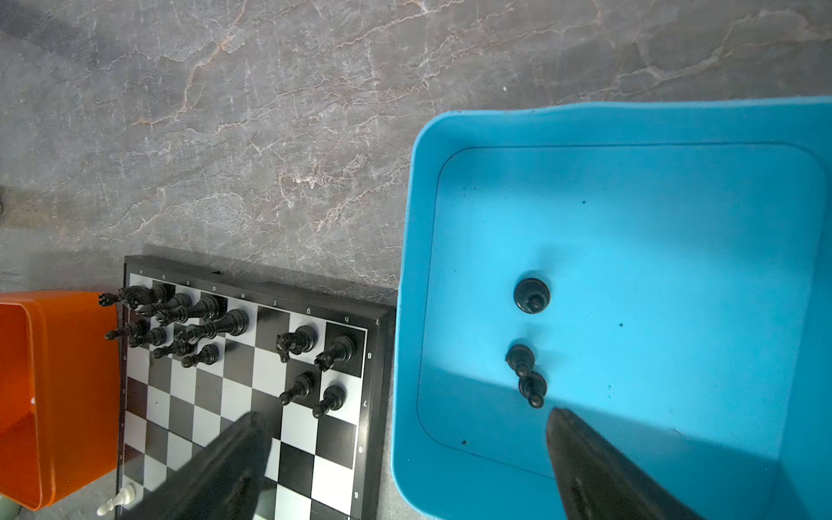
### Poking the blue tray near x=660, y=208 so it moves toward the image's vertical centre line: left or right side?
right

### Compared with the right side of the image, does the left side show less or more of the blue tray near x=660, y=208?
less

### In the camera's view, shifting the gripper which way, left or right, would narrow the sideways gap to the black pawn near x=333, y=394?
left

